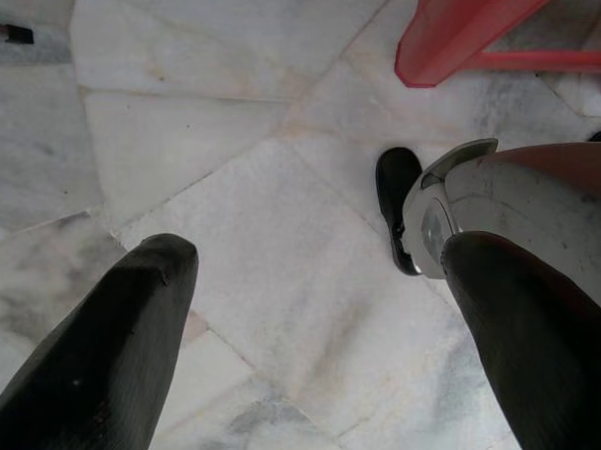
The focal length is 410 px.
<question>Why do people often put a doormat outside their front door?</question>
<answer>It lets people wipe dirt and moisture off their shoes before they step inside.</answer>
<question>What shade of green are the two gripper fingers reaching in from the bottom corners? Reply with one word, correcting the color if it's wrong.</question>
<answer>Black</answer>
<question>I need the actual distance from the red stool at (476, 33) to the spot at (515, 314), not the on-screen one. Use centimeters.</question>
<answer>35.6</answer>
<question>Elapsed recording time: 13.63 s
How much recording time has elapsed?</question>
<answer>13.63 seconds</answer>
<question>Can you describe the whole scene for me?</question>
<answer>The camera looks down at a floor of irregular pale stone pieces with grey and tan veining. Two dark gripper fingers reach in from the lower corners, and a rounded object with a shiny silver end sits at the right beside a flat black item. Part of a red piece that looks like furniture legs shows at the top right.</answer>
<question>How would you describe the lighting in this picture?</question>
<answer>The lighting is soft and rather dim, with no harsh shadows on the floor.</answer>
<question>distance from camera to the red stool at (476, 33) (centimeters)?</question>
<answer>35.3</answer>
